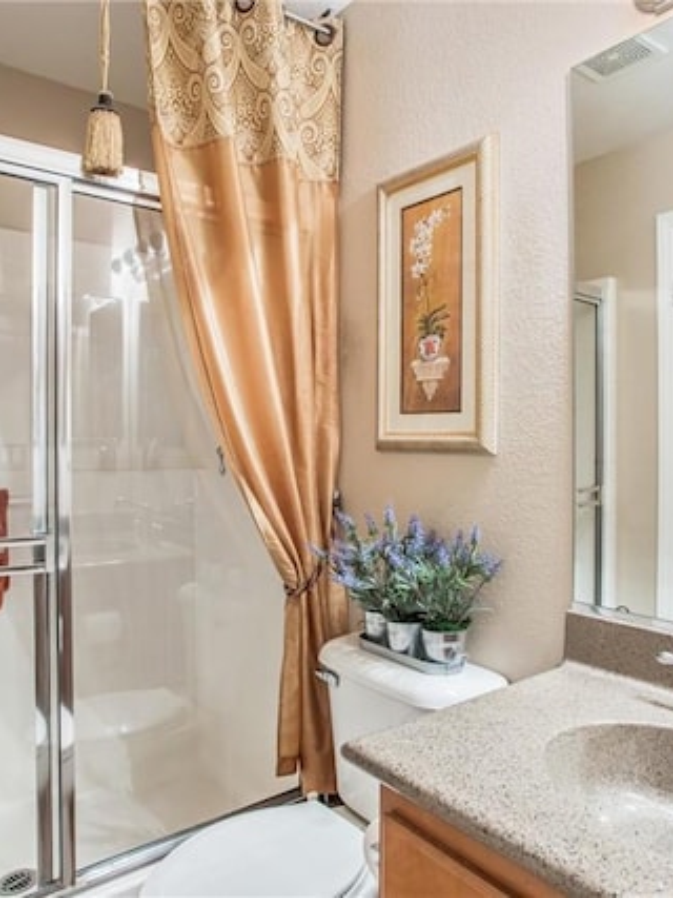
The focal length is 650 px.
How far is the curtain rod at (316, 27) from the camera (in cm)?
163.3
